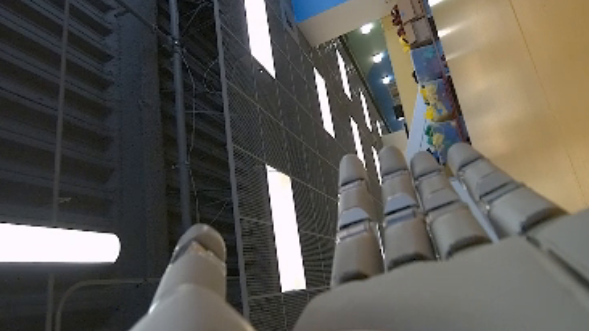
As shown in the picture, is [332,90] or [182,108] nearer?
[182,108]

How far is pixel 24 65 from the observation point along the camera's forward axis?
3.201m

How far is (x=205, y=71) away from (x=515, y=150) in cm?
522.5

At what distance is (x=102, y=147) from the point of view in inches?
155.62

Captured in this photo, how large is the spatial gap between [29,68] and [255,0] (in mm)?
2797

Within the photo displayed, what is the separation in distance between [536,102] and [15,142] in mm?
3547

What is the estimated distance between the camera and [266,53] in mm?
4803

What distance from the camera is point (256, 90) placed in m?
4.227

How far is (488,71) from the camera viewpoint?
750mm

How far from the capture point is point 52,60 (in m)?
3.480

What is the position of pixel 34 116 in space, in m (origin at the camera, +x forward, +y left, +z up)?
(3.163, 2.218, 0.384)

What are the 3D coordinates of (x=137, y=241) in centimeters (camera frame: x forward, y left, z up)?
(366.3, 157.2, -71.1)

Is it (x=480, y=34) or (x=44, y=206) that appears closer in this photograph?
(x=480, y=34)

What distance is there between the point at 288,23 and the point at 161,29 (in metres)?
2.247

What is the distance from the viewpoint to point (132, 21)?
4.355 meters

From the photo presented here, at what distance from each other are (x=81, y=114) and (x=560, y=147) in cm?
418.6

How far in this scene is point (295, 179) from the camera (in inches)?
180.73

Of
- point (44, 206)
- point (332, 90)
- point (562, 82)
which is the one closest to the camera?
point (562, 82)

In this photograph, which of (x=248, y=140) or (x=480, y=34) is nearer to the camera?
(x=480, y=34)

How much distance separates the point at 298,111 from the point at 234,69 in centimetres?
168.6

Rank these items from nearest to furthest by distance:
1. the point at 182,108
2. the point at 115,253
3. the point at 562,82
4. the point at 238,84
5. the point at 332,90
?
the point at 562,82, the point at 115,253, the point at 238,84, the point at 182,108, the point at 332,90

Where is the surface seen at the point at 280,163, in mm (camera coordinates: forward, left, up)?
(4358, 157, 24)

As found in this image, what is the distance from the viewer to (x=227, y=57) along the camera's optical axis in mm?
3765
